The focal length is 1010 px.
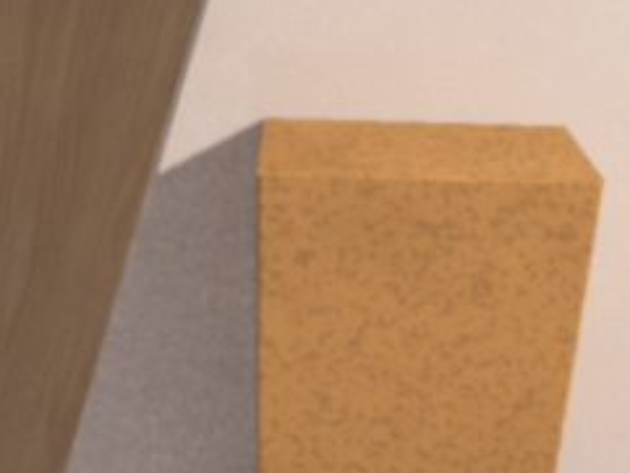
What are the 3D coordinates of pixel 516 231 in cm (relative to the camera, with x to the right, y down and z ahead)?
(5.5, -0.1, 27.5)

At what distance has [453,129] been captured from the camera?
1.014ft

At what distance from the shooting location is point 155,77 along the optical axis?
119.5cm

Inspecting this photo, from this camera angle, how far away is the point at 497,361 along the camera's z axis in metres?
0.291

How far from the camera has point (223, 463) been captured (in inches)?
14.46

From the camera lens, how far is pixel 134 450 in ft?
1.198

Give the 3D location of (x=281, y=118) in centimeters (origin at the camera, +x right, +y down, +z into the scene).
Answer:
(-1.0, -3.6, 31.4)

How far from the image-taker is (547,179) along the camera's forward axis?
0.887 feet

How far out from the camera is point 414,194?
0.890 feet

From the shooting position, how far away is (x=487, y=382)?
0.965 feet
